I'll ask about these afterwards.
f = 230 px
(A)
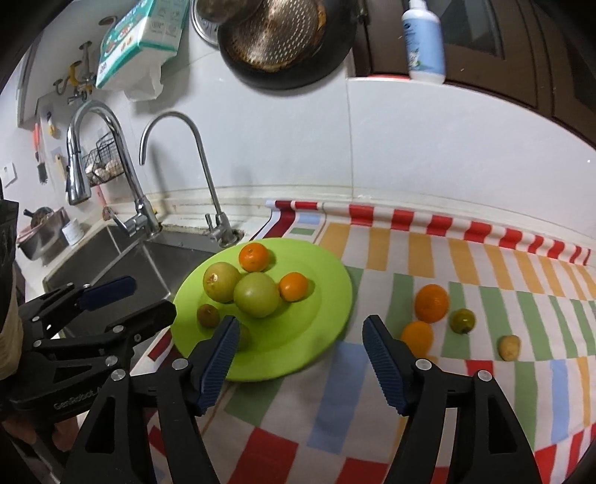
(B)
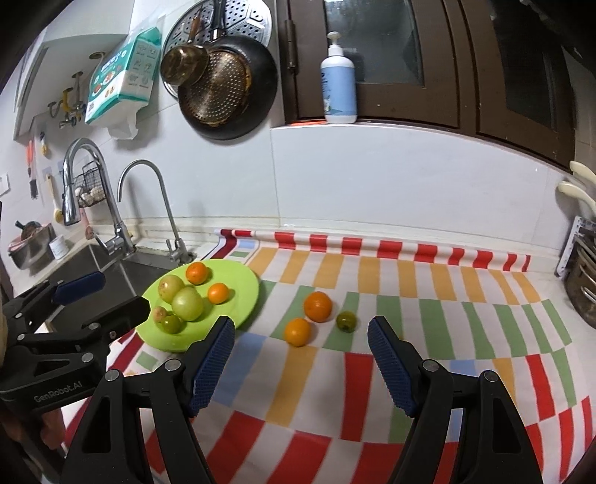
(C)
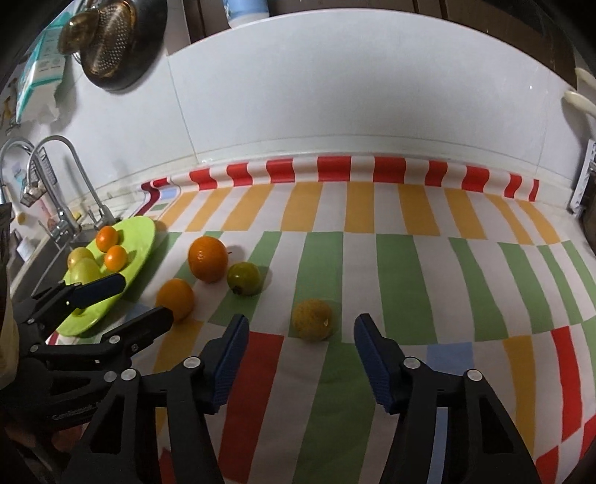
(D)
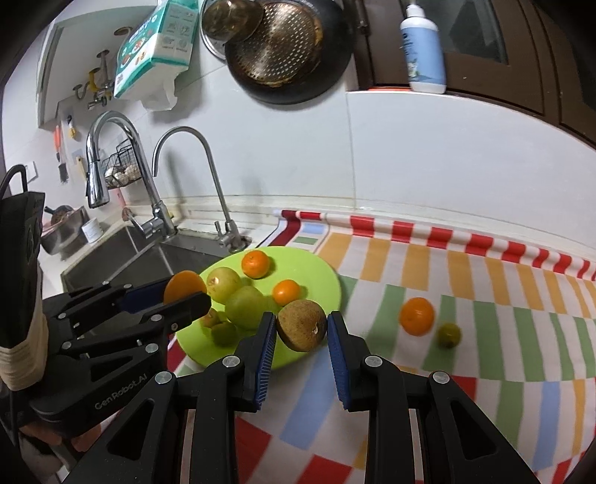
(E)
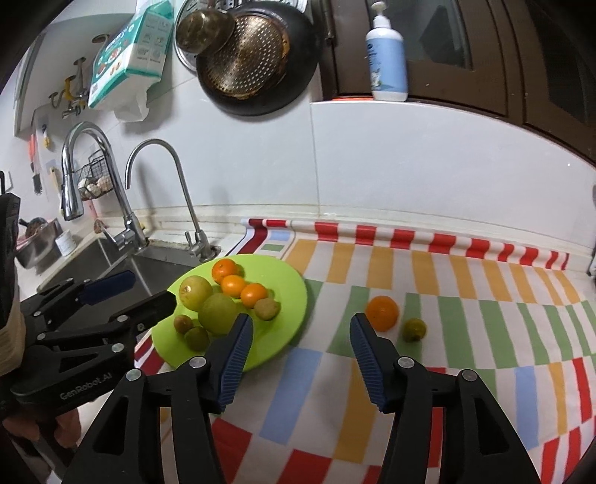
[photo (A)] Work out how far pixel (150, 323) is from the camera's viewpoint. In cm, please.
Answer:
11.3cm
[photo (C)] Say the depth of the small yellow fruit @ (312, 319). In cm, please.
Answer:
14.1cm
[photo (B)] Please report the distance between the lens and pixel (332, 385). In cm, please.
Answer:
22.3cm
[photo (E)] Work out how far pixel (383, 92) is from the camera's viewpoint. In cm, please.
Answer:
27.3cm
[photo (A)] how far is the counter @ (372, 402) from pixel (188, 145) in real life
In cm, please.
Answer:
56.3cm
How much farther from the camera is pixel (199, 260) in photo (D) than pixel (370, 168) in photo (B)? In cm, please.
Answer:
7.8cm
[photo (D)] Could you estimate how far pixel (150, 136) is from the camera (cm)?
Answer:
52.0cm
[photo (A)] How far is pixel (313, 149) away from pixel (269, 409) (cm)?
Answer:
36.9cm
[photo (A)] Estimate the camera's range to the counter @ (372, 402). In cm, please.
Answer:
16.2cm
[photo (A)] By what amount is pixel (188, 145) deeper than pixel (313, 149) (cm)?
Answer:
7.7cm
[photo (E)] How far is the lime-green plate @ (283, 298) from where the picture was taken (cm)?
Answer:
29.6cm
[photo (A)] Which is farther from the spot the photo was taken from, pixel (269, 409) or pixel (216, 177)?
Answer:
Pixel (216, 177)
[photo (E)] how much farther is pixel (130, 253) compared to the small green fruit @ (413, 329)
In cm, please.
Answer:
30.7cm
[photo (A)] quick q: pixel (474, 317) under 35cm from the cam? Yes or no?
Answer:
Yes
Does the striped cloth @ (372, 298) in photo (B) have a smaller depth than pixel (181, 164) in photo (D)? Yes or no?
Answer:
Yes
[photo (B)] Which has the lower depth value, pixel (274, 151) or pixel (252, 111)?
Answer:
Pixel (252, 111)
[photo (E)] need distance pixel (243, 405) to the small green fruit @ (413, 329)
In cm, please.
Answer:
19.4cm
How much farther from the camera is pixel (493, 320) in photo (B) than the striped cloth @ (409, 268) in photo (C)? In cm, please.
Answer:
7.4cm
